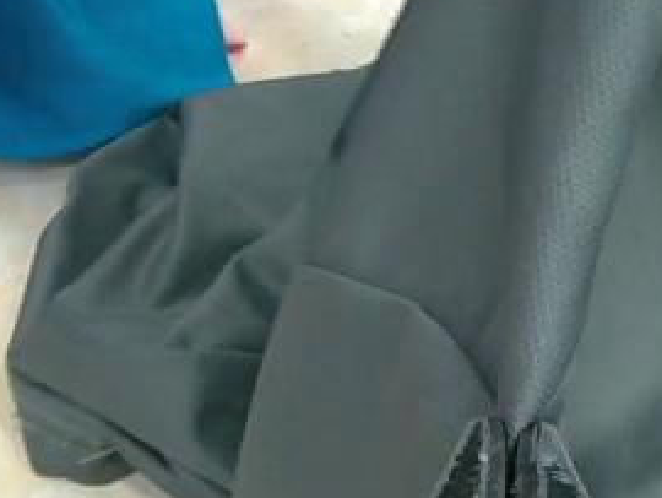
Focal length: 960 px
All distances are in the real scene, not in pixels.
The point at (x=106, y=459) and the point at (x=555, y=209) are 191 millimetres apart.
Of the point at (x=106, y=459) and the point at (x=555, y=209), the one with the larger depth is the point at (x=106, y=459).
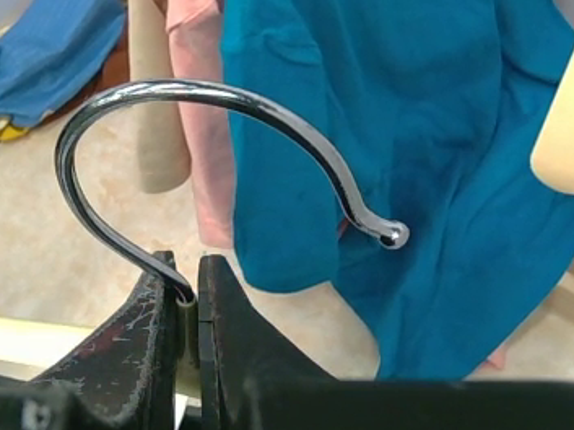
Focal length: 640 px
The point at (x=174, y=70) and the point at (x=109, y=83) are 484 millimetres apart.
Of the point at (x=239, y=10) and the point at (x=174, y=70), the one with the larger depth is the point at (x=174, y=70).
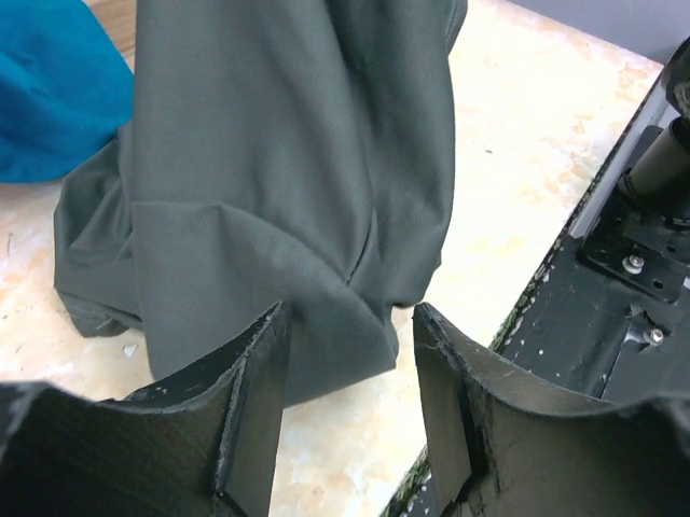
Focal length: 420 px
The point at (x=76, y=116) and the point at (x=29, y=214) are 76 millimetres apart.
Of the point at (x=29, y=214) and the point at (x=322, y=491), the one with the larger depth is the point at (x=29, y=214).
